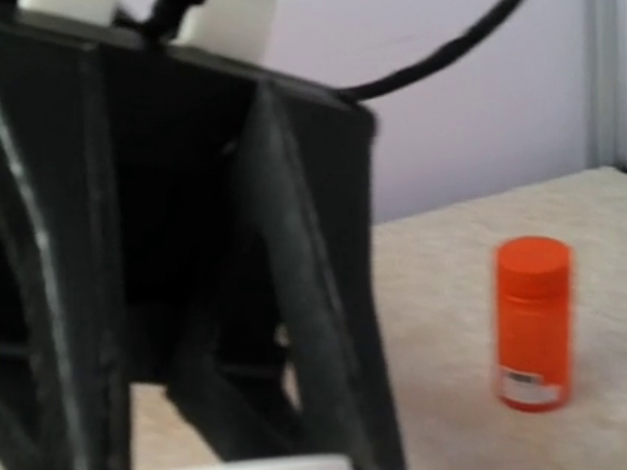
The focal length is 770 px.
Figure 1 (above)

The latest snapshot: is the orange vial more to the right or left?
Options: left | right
right
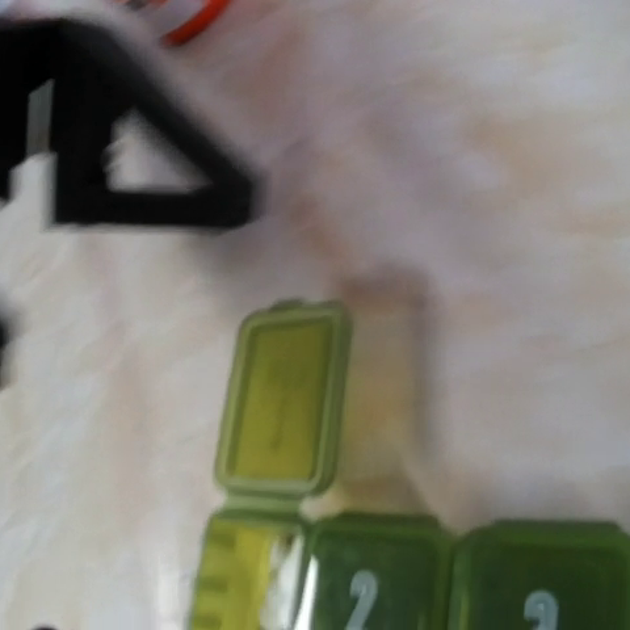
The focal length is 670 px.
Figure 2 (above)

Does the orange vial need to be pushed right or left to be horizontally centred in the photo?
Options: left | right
right
